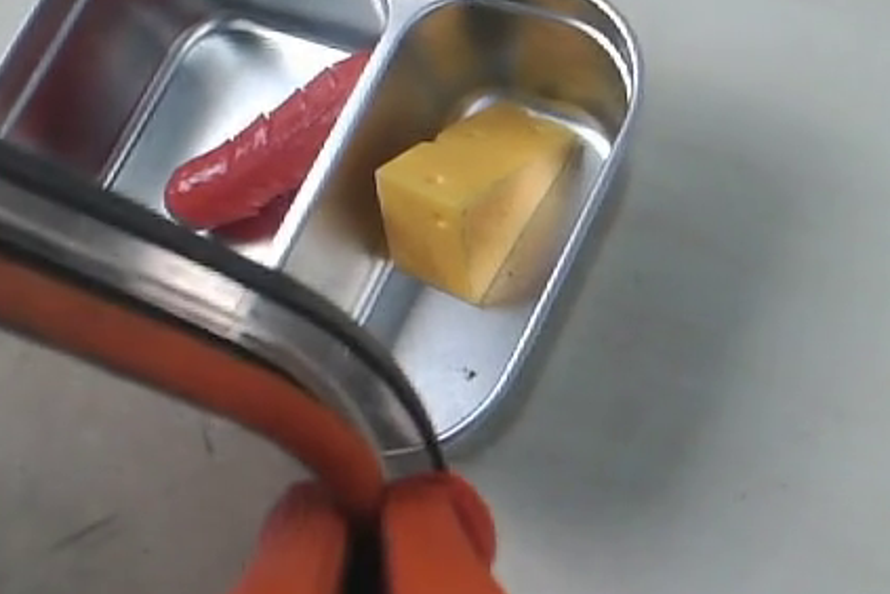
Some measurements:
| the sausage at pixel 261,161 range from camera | 35.7 cm. |
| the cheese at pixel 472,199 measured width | 4.6 cm. |
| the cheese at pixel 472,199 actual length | 6.9 cm. |
